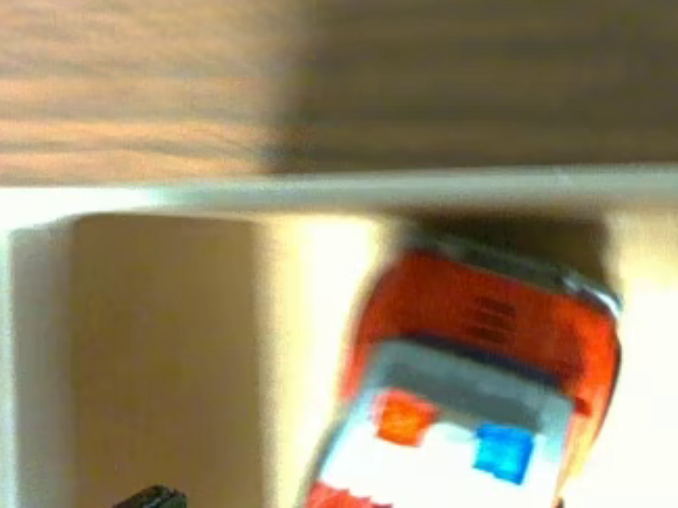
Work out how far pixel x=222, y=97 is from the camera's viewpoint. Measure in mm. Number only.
204
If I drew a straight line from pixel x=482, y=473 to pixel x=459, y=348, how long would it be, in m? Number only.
0.026
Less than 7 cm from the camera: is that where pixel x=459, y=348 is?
No.
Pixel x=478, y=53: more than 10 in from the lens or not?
No.
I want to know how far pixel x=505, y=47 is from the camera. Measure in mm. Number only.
180
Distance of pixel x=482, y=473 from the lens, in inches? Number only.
4.5
